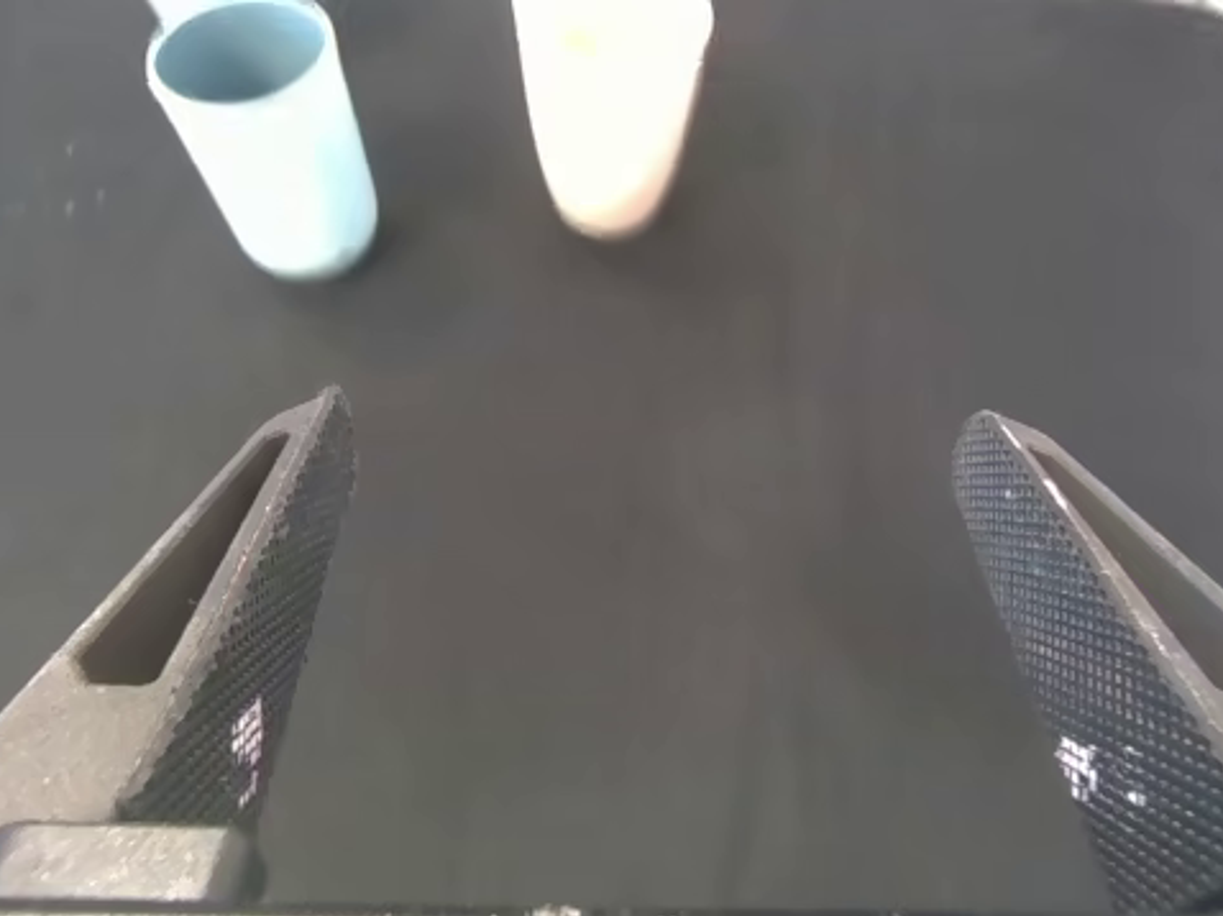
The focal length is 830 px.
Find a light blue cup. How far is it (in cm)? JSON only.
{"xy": [246, 78], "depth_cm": 36.4}
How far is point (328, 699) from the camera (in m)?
0.301
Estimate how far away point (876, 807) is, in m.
0.284
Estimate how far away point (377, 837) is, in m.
0.279
